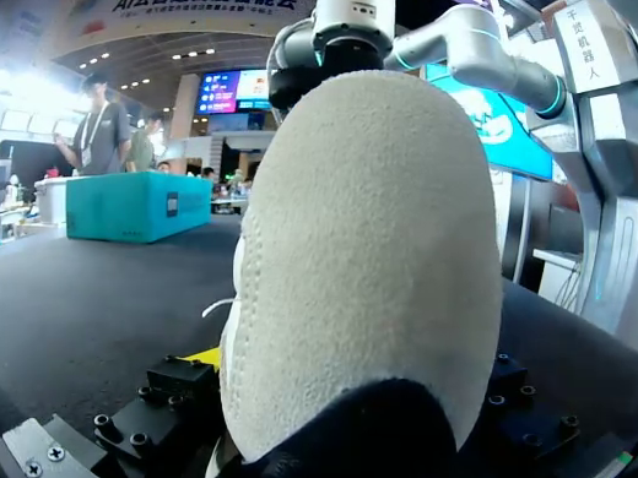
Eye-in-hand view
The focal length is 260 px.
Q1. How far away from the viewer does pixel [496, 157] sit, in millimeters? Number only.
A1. 1332

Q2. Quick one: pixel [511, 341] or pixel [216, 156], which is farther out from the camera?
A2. pixel [216, 156]

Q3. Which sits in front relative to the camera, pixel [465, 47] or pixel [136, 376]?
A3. pixel [136, 376]

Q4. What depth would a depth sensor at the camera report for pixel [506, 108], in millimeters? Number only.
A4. 1258

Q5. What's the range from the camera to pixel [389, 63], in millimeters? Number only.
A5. 429

